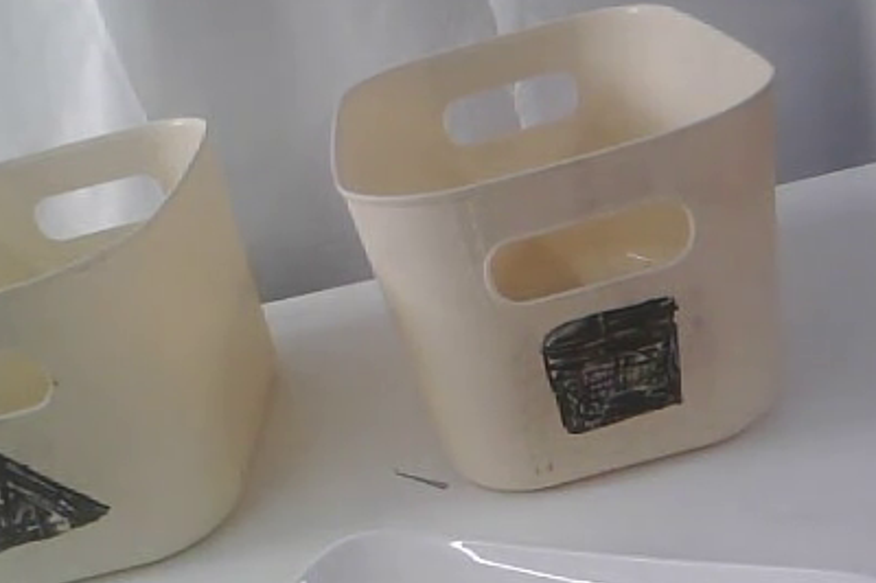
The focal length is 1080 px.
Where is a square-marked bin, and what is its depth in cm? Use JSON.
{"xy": [574, 266], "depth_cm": 55.2}
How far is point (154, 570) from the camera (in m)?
0.444
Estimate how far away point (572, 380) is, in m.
0.383
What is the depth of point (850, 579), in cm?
31.8
